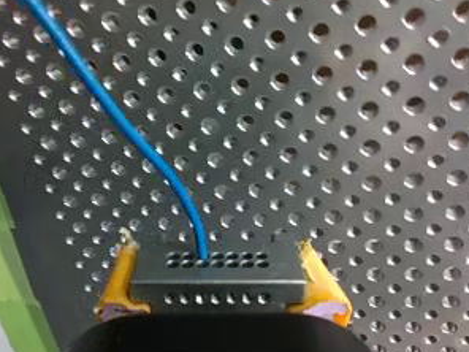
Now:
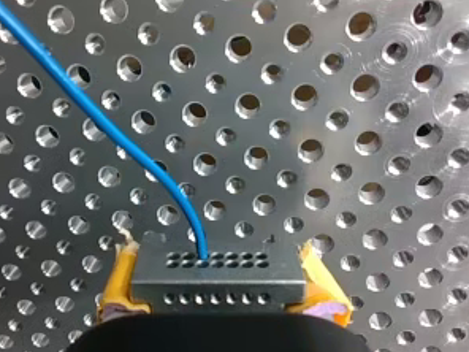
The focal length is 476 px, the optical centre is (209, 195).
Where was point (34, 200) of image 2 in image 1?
[175, 104]
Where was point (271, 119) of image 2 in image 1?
[382, 34]
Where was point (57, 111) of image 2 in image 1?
[203, 28]
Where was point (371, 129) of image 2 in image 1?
[466, 43]
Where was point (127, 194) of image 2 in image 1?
[252, 99]
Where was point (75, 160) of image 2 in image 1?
[212, 71]
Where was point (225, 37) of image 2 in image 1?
out of view
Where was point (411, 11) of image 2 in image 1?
out of view
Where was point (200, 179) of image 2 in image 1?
[315, 87]
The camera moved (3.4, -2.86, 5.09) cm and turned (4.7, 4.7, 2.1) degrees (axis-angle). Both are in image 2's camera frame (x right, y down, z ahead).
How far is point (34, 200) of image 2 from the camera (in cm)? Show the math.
In image 1: (175, 104)
Lens distortion: small
Without the rotation = (175, 104) rotated by (-4.7, -4.7, -2.1) degrees = (133, 145)
Parallax in x = 133 - 34 = 99 px
Pixels from centre = 133 - 209 = -76 px
Depth = (focal length × move right - pixels from centre × move ahead) / parallax = (476 × 3.4 - (-76) × 5.09) / 99 = (1618.4 - (-386.84)) / 99 = 2005.24 / 99 = 20.3 cm
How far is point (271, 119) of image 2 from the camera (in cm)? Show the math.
In image 1: (382, 34)
Lens distortion: small
Without the rotation = (382, 34) rotated by (-4.7, -4.7, -2.1) degrees = (330, 75)
Parallax in x = 330 - 271 = 59 px
Pixels from centre = 330 - 209 = 121 px
Depth = (focal length × move right - pixels from centre × move ahead) / parallax = (476 × 3.4 - 121 × 5.09) / 59 = (1618.4 - 615.89) / 59 = 1002.51 / 59 = 17.0 cm
